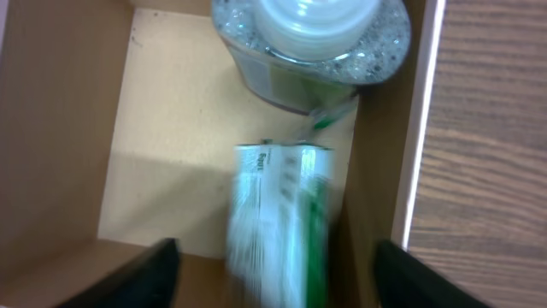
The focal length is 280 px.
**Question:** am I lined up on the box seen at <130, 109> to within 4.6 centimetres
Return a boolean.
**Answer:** False

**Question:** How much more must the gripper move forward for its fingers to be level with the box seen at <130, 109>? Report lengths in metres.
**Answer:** 0.136

